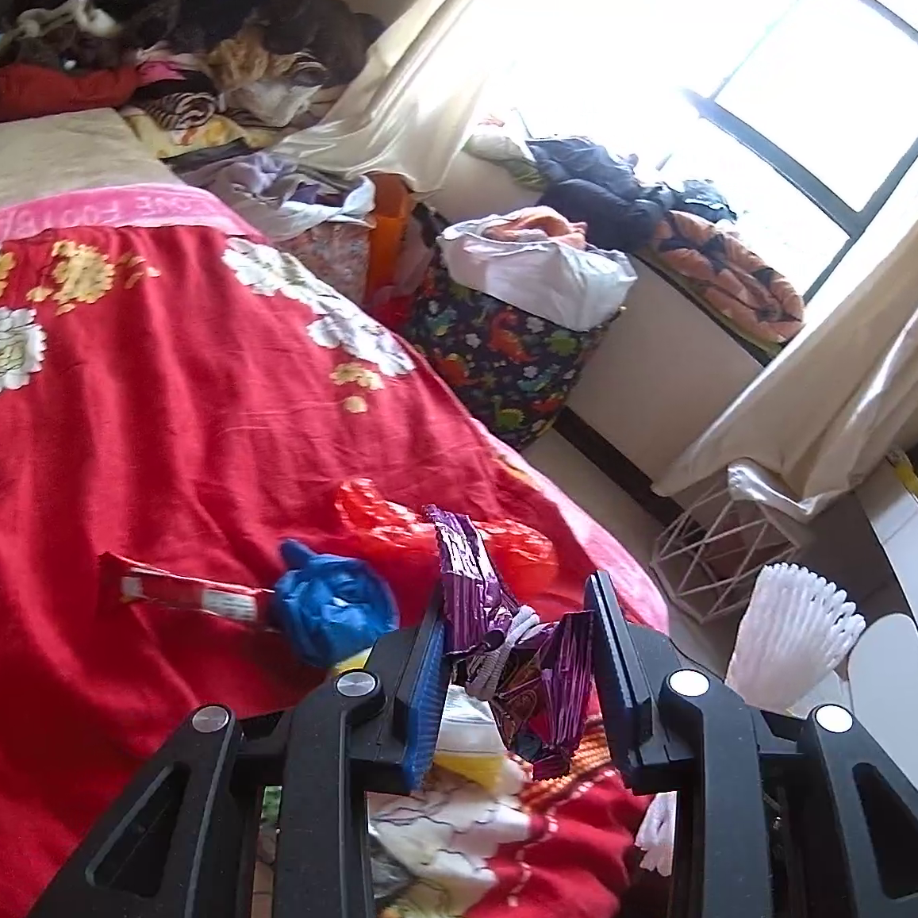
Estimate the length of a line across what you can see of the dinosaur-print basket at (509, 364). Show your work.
Real size ~ 49.0 cm
Edge pixels: (410, 313), (572, 386)
Size in pixels = sqrt((572 - 410)**2 + (386 - 313)**2) = 178 px
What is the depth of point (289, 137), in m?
1.132
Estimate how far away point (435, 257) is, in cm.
120.3
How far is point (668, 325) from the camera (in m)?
1.408
